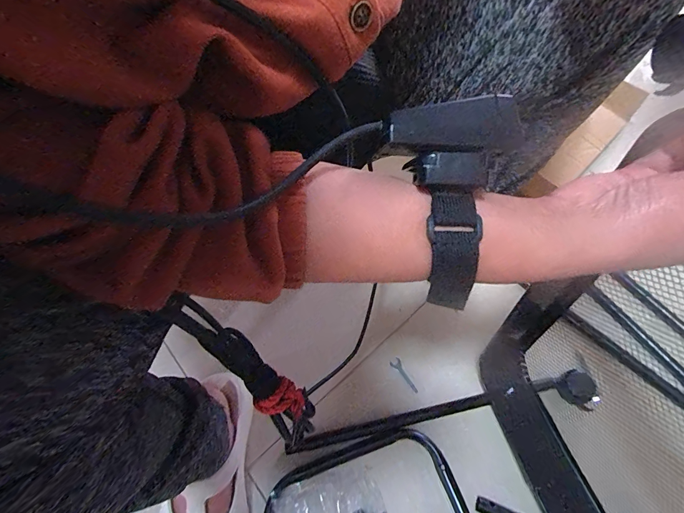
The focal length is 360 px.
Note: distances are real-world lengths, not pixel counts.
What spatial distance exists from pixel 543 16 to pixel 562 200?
160 mm

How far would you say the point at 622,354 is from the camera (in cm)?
49.9

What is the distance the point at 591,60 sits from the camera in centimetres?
26.9

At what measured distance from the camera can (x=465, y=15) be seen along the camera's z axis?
0.927 feet

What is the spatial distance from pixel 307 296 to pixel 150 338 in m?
0.377

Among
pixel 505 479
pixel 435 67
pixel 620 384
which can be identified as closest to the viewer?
pixel 435 67

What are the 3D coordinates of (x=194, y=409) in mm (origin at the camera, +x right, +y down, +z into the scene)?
(-132, 137, 319)

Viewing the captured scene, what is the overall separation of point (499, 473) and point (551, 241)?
37.7cm

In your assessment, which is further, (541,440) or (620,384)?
(620,384)

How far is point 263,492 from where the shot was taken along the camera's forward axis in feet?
1.386

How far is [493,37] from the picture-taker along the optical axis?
0.279 metres

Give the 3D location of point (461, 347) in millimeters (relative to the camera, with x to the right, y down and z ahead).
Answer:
(175, 134, 524)

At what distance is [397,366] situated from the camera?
50.9 cm

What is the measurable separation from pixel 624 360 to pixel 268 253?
55.9cm

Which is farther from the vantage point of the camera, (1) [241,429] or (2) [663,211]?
(1) [241,429]

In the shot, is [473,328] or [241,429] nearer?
[241,429]

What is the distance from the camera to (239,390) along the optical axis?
1.499 feet

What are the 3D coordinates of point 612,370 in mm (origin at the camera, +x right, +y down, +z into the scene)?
(378, 159, 499)

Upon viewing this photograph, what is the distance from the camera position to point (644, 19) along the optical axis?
0.824 feet

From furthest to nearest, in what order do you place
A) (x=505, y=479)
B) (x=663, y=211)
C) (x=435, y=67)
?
(x=505, y=479), (x=435, y=67), (x=663, y=211)

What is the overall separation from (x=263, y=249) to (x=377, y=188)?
6.8cm

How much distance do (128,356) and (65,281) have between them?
1.96 inches

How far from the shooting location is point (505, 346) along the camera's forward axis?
1.587ft
